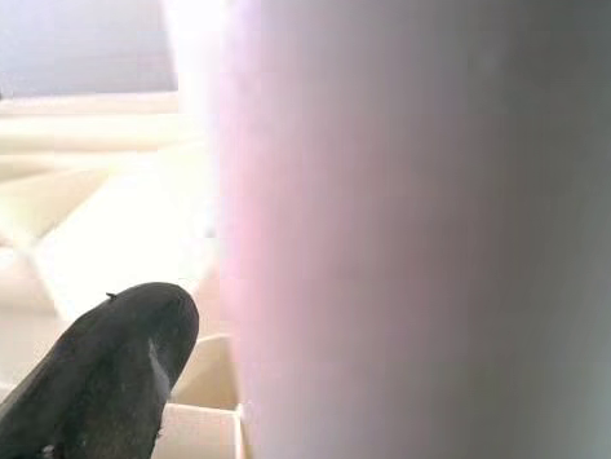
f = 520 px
1. Checking: how far is the point at 574,226 from my camera right now, in centimeters? Leave out the unit.
3.9
2. Now determine: the point at 429,204 or the point at 92,356, which is farther from the camera?
point at 92,356
3. What's the camera depth reading for the point at 146,325, in centimeters? Leave out the unit.
7.9
4. What's the depth of the point at 29,415 in this frame, in centimeters? Leave out the unit.
5.9
5. How far would I have to move to get from the point at 92,356 to the point at 429,204 in a straight line, in centimeters? Leave out the unit.
5.0
